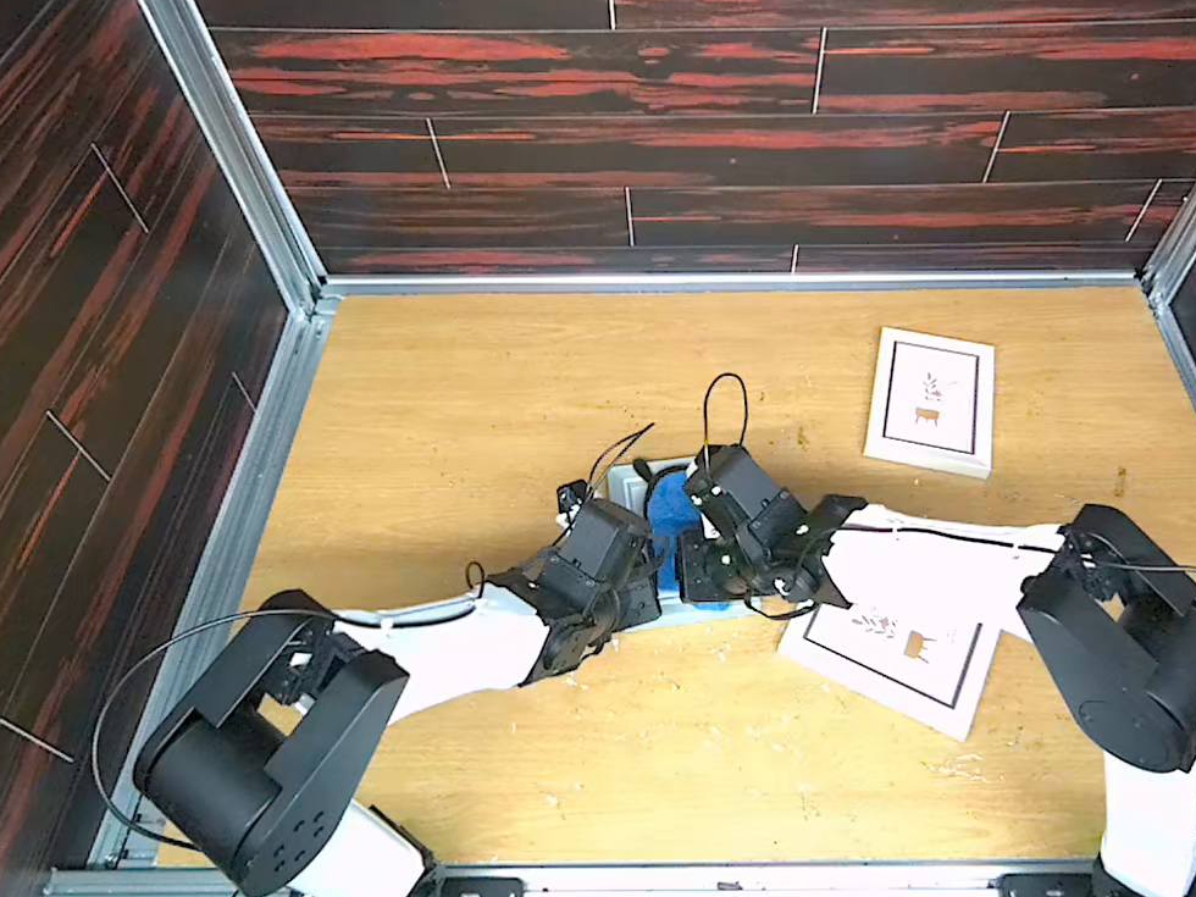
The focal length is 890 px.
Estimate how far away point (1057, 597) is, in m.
0.498
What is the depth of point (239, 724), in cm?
47.0
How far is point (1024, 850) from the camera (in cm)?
79.5
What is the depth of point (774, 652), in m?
0.902
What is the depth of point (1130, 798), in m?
0.580
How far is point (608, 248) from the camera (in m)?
1.234
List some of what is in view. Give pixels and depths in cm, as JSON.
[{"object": "white picture frame black border", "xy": [929, 407], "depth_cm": 109.1}]
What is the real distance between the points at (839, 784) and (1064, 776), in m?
0.208
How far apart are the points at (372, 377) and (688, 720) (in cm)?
59.0
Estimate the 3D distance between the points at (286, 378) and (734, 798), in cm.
78.0
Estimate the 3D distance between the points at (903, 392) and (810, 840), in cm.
51.4
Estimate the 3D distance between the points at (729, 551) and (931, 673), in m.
0.253
